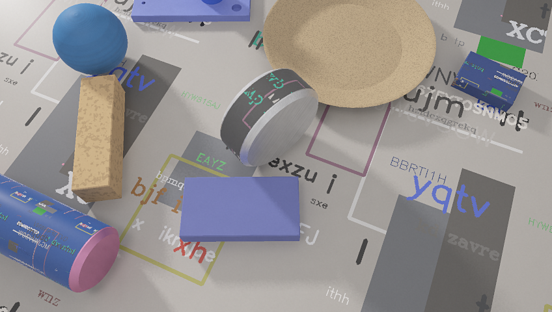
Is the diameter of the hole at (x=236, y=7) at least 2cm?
no
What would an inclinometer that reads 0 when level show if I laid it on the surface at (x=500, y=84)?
0°
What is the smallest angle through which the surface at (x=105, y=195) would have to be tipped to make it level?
90°
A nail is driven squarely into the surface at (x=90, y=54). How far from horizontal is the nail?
23°
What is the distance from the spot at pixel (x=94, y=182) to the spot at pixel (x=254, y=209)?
13cm
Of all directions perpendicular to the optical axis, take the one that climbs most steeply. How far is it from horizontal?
26°
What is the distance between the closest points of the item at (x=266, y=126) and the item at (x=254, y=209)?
1cm
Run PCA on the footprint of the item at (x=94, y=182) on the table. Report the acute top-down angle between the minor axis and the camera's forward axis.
83°
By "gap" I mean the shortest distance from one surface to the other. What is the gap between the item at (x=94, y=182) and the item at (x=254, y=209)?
6cm
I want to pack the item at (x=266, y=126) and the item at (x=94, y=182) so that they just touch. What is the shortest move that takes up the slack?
10cm
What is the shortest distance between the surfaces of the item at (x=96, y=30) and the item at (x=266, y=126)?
14cm
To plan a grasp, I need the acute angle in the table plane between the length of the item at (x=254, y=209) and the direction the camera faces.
88°
